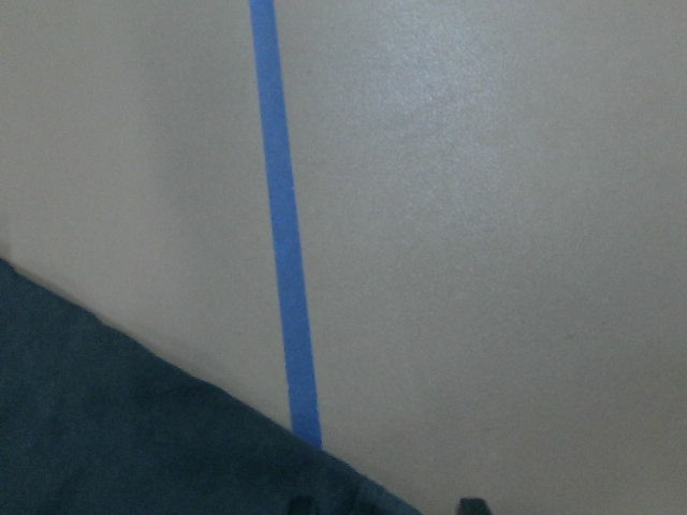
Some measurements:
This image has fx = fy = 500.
distance camera to pixel (485, 422) (mm): 163
pixel (364, 99) depth (mm): 191
closer one (pixel (129, 282), pixel (622, 381)): pixel (622, 381)
pixel (672, 353) depth (mm): 159
pixel (486, 31) depth estimate (mm): 189
pixel (441, 123) depth estimate (mm): 184
